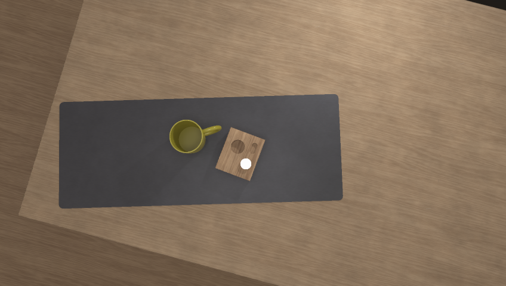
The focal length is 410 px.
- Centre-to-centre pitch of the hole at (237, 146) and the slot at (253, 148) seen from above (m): 0.035
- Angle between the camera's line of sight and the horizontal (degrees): 86
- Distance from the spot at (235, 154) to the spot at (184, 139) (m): 0.129
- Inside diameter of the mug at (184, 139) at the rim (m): 0.066
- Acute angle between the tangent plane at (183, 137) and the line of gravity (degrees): 90
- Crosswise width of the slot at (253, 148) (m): 0.013
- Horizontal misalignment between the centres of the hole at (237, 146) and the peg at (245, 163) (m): 0.042
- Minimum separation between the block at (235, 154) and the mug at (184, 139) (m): 0.019
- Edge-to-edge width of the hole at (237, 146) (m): 0.031
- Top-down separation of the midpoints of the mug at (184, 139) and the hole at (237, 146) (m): 0.109
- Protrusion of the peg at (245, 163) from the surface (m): 0.008
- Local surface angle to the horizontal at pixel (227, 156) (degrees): 0
